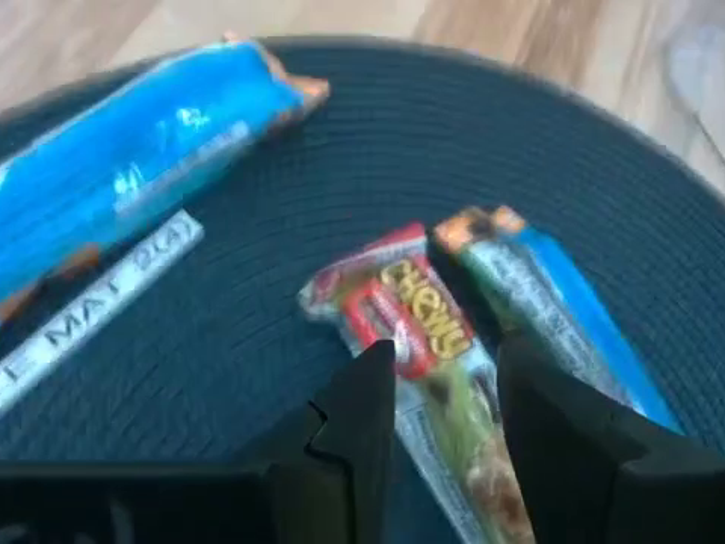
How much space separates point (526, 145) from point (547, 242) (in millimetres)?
48

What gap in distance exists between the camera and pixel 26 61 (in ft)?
0.568

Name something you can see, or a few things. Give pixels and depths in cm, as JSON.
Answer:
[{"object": "red-and-green bar", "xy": [423, 363], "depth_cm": 13.5}, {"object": "blue bar", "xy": [559, 324], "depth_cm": 14.7}]

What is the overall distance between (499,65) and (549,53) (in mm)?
27

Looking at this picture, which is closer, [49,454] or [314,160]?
[49,454]

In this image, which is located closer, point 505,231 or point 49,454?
point 49,454

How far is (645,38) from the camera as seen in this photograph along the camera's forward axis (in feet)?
0.725

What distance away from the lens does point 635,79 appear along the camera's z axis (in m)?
0.211

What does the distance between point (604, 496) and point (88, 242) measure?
139mm

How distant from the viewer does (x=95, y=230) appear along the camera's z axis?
14.1 centimetres

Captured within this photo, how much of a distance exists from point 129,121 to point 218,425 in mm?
89

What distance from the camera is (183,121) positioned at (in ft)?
0.485

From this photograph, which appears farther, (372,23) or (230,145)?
(372,23)

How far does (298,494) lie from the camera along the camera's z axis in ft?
0.129

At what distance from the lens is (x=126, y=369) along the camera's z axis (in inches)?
5.64

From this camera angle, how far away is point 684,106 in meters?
0.209

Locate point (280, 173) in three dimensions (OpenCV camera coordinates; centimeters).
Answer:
(-2.8, -3.4, 17.0)

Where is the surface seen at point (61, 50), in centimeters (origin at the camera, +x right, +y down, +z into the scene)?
(-10.3, -7.6, 17.6)
